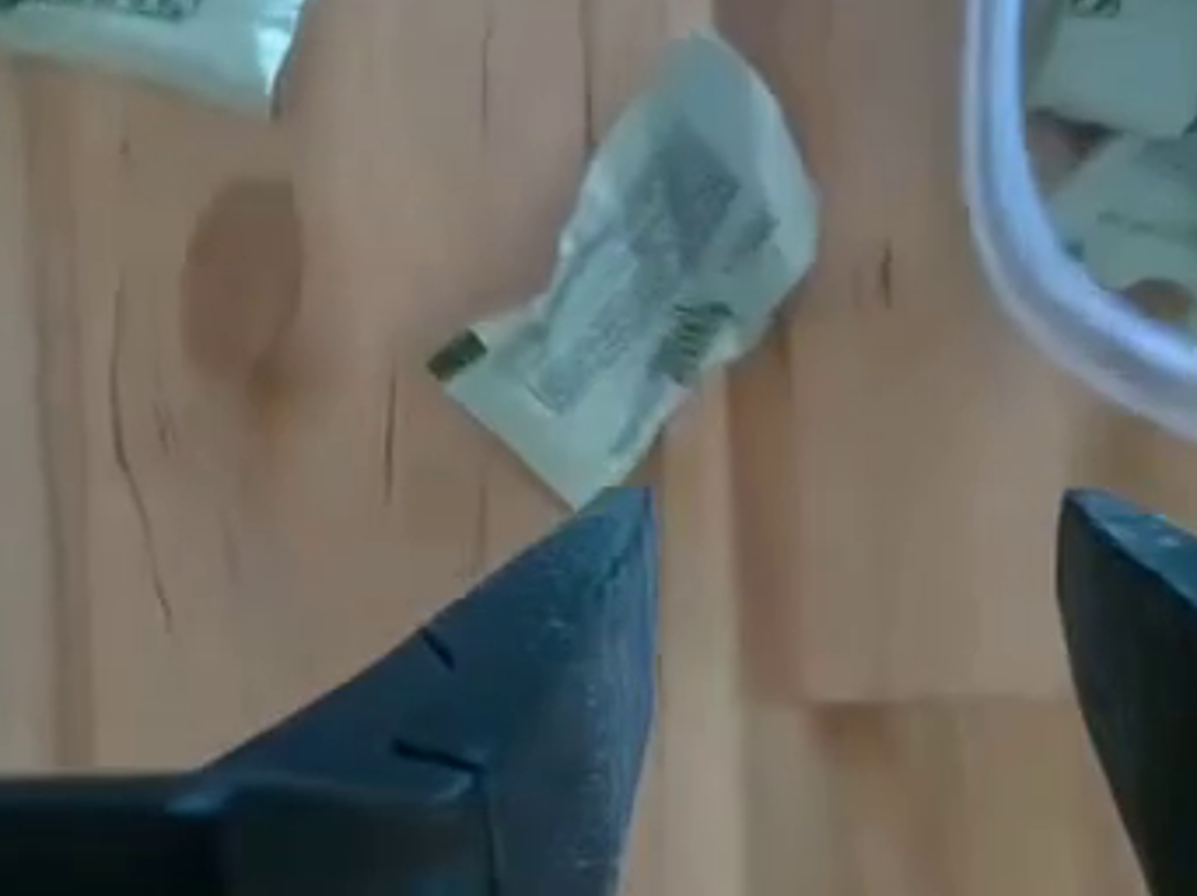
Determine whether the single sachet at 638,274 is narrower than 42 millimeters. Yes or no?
Yes.

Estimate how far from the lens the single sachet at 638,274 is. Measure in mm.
From where the picture was taken, the single sachet at 638,274 is about 151 millimeters away.

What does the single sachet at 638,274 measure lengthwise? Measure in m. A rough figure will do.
Measured end to end, the single sachet at 638,274 is approximately 0.06 meters.

